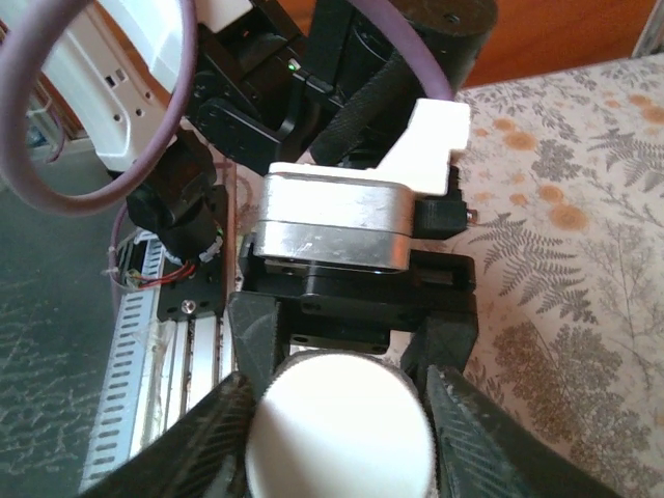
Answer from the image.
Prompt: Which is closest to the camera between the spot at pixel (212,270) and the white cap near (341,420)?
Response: the white cap near (341,420)

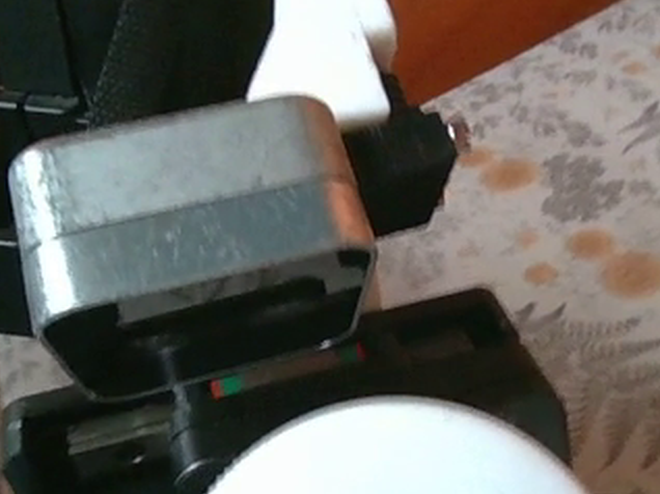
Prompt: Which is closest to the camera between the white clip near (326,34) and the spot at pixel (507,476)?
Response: the spot at pixel (507,476)

